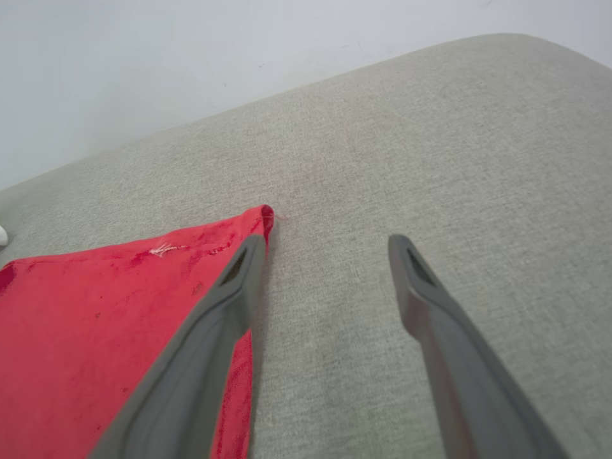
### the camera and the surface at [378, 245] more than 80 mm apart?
yes

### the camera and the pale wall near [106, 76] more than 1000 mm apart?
no

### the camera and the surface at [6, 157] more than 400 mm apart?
yes

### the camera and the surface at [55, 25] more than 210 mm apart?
yes

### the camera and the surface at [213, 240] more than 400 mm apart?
no

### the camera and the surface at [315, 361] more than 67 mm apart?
yes

